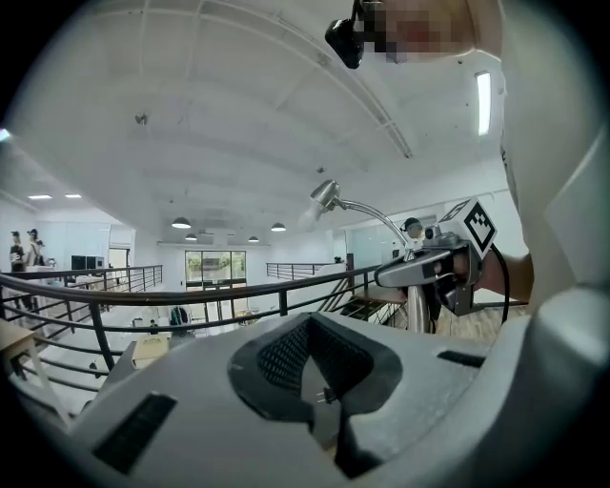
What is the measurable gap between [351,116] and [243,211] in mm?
5493

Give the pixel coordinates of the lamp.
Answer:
(329, 197)

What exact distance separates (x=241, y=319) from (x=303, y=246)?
5464 mm

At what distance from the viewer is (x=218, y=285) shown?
295.30 inches

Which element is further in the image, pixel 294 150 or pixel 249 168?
pixel 249 168

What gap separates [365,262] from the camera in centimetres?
581.4

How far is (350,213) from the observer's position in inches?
176.76

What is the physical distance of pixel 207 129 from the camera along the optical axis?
83.28 inches

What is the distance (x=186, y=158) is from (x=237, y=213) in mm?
3550

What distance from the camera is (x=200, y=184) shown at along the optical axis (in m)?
3.893

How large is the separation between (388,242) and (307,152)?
169.20 inches

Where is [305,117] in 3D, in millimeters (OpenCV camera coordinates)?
(-7, -2387, 2228)

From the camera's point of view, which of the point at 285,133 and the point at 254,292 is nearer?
the point at 254,292

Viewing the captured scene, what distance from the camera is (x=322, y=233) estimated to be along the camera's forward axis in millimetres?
5621

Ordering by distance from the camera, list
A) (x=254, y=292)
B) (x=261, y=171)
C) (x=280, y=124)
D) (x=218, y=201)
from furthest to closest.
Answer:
(x=218, y=201) > (x=261, y=171) > (x=280, y=124) > (x=254, y=292)

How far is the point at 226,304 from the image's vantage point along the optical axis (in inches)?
305.87

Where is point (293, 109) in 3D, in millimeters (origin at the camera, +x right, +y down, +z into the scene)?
(-228, -2400, 2019)

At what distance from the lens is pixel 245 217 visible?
22.685 feet
